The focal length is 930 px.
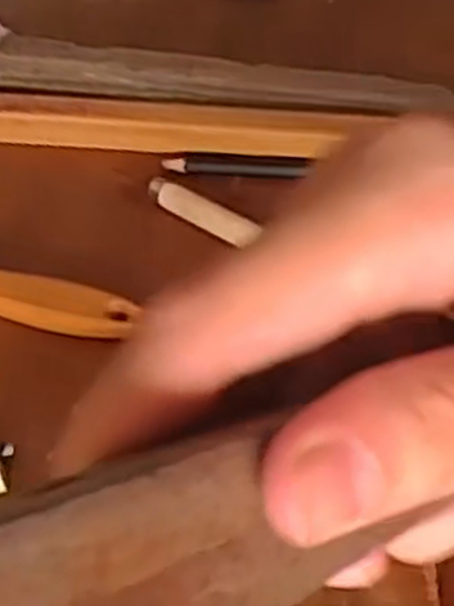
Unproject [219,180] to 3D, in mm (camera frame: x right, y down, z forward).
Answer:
(-4, -55, 435)

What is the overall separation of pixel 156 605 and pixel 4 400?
26.7 centimetres

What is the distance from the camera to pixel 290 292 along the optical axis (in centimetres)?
13.9

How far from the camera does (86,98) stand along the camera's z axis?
0.465 metres

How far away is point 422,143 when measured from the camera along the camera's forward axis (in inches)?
5.64

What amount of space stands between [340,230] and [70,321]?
25.2 cm

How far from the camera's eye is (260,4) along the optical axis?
21.41 inches

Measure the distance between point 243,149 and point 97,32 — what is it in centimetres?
18.2

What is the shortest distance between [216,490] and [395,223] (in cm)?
4.8

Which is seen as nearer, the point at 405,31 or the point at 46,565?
the point at 46,565

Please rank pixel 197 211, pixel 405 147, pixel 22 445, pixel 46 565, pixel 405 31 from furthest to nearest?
pixel 405 31 → pixel 197 211 → pixel 22 445 → pixel 405 147 → pixel 46 565

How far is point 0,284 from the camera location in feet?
1.291

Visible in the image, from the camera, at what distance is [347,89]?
1.455ft

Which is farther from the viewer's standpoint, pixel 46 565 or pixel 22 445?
pixel 22 445

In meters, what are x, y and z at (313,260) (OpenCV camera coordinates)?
(0.013, -0.006, 0.139)

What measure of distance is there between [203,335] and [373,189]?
1.32 inches

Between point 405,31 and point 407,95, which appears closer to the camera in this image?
point 407,95

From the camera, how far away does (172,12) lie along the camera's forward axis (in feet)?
1.827

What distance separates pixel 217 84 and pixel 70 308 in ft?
0.470

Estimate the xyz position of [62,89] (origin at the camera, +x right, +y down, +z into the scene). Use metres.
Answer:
(-0.082, -0.105, 0.477)

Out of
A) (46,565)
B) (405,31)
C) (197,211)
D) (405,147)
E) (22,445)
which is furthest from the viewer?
(405,31)

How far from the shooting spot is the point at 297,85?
451mm

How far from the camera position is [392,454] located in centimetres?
12.8
